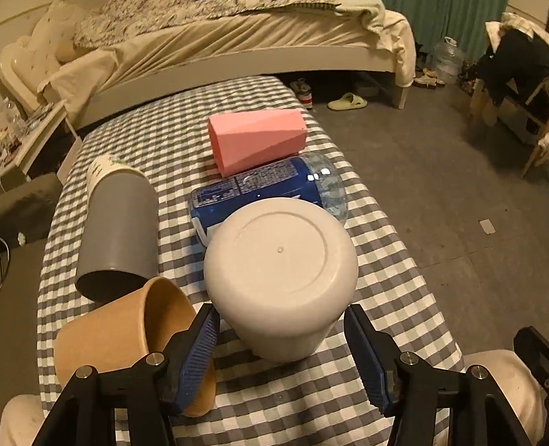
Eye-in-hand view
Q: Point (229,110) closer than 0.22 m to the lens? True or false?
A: False.
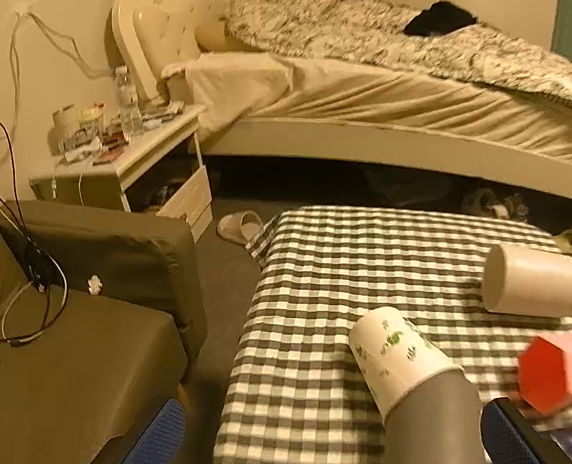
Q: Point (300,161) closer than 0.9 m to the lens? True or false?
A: False.
